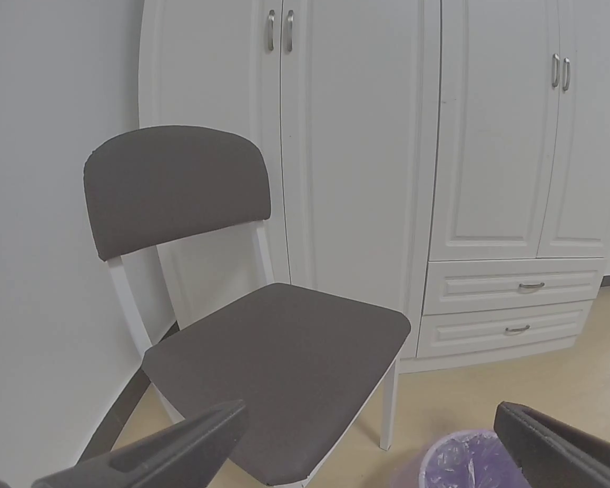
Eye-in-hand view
Is the distance from the camera to the spot at [178, 209] smaller than the distance from the camera to the spot at [585, 318]? (Y/N)
Answer:
Y
Depth to the spot at [218, 235], please. Reply in plain English.
Answer:
Somewhere near 758 mm.
From the camera's point of view, which is nearer: the spot at [373, 364] or the spot at [455, 246]? Reply in plain English.
Answer:
The spot at [373, 364] sits closer.
What is the depth value of the spot at [409, 36]? Reply in plain English.
Answer:
I'd estimate 568 mm.
